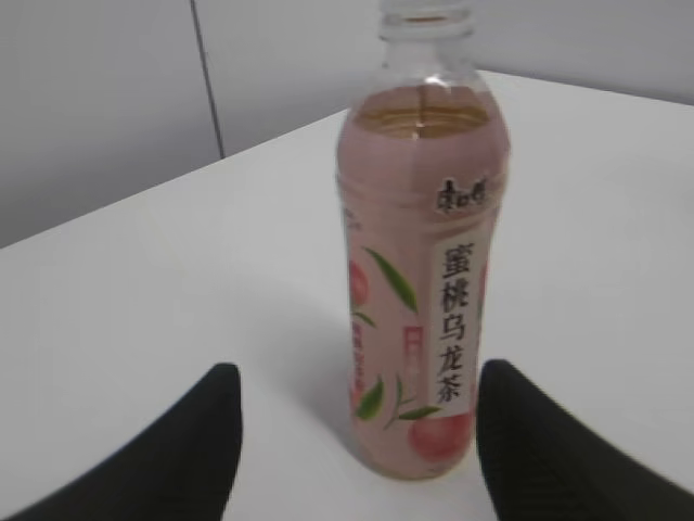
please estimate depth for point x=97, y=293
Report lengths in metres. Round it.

approximately 0.39 m

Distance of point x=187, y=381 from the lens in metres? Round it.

approximately 0.31 m

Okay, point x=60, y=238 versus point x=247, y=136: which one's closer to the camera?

point x=60, y=238

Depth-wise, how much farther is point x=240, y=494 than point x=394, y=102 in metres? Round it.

approximately 0.07 m

